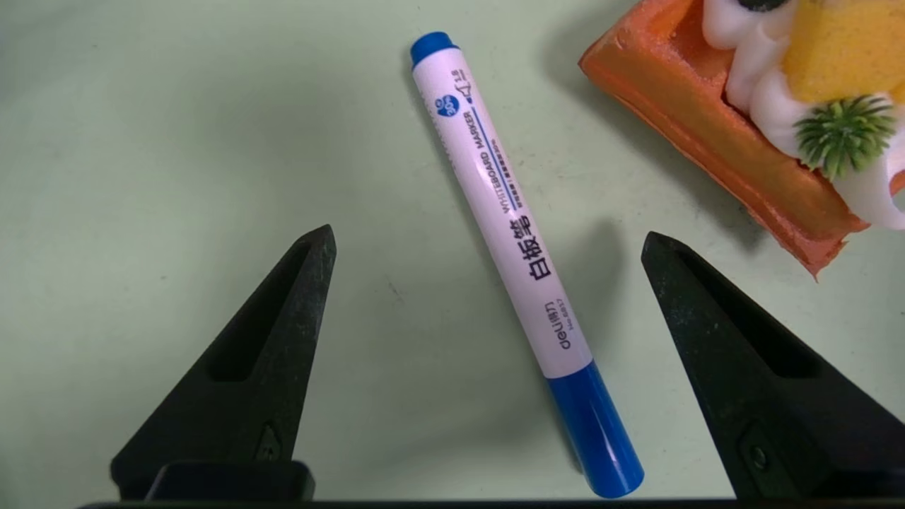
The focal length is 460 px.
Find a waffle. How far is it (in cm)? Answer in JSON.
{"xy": [707, 133], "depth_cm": 11.2}
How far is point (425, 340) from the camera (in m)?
0.15
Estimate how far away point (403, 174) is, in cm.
14.8
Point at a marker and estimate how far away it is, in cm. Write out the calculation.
Pixel: (505, 226)
Opposite edges: (501, 275), (549, 254)
Apparent size = √((549 - 501)² + (275 - 254)²) = 52 px
Physical size ≈ 1.5 cm
Depth = focal length · physical size / apparent size = 460 · 1.5 / 52 = 13.3 cm
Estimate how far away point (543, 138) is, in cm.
14.3
